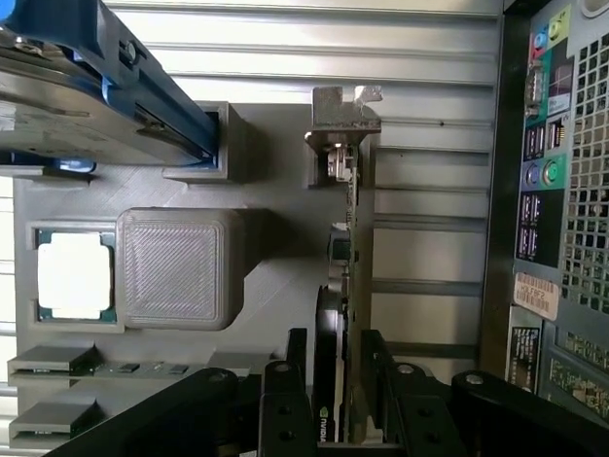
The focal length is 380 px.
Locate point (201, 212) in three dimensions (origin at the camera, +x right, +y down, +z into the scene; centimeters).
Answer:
(-2.4, -0.4, 9.0)

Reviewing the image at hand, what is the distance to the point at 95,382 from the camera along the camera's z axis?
215 mm

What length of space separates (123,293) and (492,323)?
7.94 inches

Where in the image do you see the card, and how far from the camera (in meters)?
[344, 238], 0.156 meters

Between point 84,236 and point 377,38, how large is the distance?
20.8 centimetres

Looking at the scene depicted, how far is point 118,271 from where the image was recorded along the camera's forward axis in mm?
88

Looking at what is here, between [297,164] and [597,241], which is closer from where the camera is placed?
[597,241]

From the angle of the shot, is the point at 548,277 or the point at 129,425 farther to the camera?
the point at 548,277

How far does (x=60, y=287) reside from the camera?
0.216 meters

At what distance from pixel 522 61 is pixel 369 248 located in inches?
5.21

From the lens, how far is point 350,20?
0.229 meters

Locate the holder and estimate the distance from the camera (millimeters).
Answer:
[274, 170], 226 millimeters

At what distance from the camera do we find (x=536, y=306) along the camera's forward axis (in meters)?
0.190

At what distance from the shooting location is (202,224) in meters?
0.087

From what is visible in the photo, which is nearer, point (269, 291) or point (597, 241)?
point (597, 241)

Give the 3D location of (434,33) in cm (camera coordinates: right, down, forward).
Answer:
(7.7, -11.6, 22.8)

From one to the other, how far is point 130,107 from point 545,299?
19.5 cm

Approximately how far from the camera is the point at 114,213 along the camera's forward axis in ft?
0.749

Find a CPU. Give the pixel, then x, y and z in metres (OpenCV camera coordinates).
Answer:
(75,275), at (-0.131, 0.027, 0.216)

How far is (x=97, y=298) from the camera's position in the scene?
0.217m
